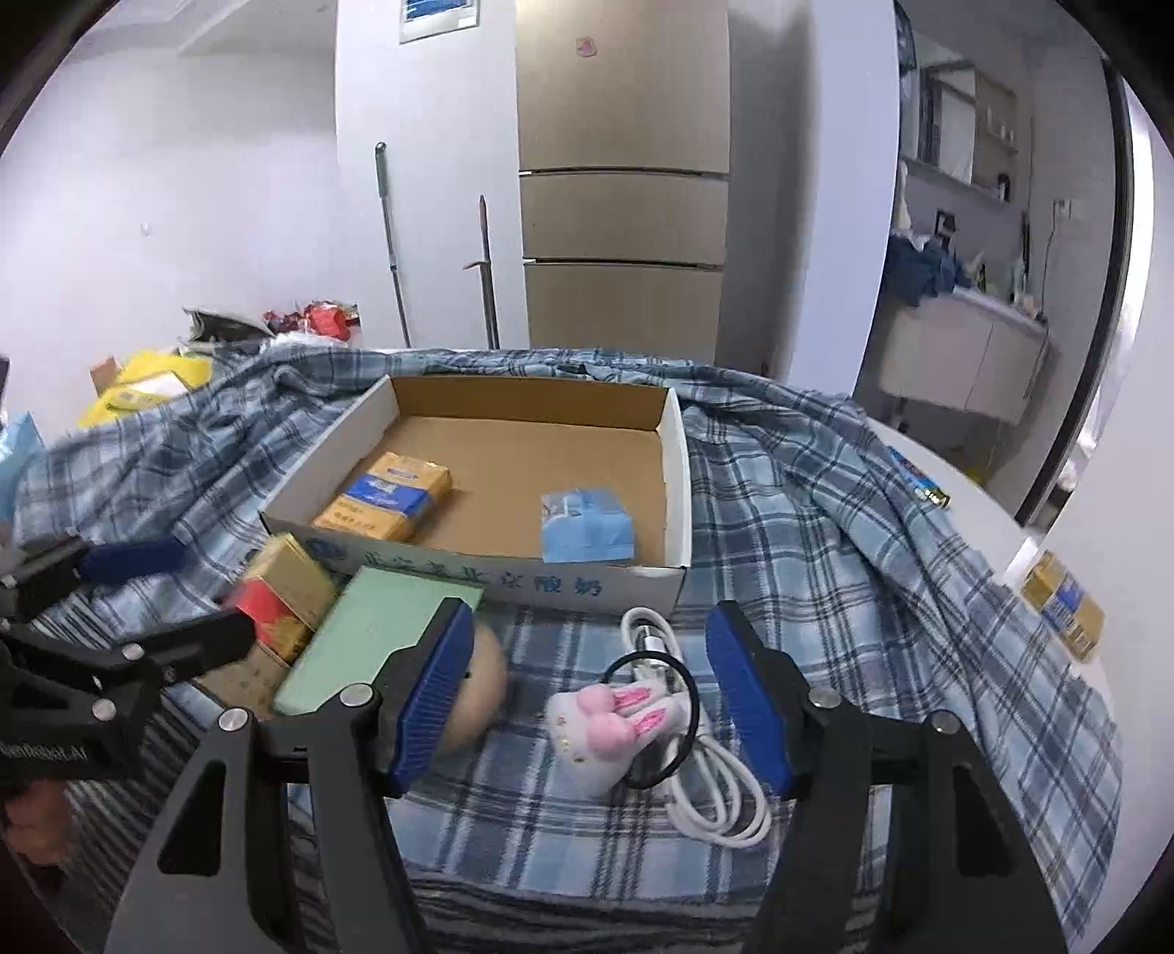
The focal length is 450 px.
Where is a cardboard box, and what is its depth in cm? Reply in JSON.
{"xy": [515, 442], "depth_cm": 34.3}
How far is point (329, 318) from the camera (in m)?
2.532
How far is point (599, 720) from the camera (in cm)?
14.9
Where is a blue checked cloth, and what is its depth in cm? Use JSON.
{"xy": [845, 571], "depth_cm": 23.1}
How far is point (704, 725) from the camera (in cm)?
15.7
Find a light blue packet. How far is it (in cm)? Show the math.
Position in the image: (585, 525)
Endpoints: (542, 526), (632, 524)
Span in pixels = sqrt((632 - 542)**2 + (526 - 524)**2) = 90 px
Actual span ~ 4.0 cm
Depth = focal length * actual span / span in pixels = 450 * 4.0 / 90 = 20.0 cm
